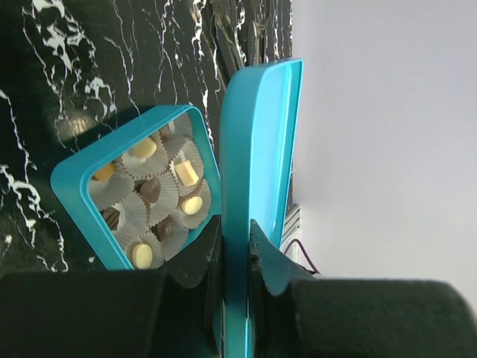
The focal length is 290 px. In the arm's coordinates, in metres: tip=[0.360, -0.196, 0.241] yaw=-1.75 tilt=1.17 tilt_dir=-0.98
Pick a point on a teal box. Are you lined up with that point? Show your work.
Teal box: at (70, 183)
Where the gripper would land, going straight down: (21, 178)
Gap right in the picture ≈ 0.024 m
Gap up in the picture ≈ -0.005 m
Picture right, in the arm's axes = (cos(yaw), sin(yaw)) = (cos(-1.75), sin(-1.75)) = (-0.178, -0.984)
Picture up, in the arm's axes = (-sin(yaw), cos(yaw)) = (0.984, -0.178)
Move = gap right × picture right + gap up × picture up = 0.024 × (-0.178, -0.984) + (-0.005) × (0.984, -0.178) = (-0.009, -0.023) m
Target = tip + move = (0.360, -0.196) + (-0.009, -0.023) = (0.351, -0.219) m
Length of the move = √((-0.009)² + (-0.023)²) = 0.025 m
Lined up (within 0.02 m)? 0.025 ≥ 0.02, so no
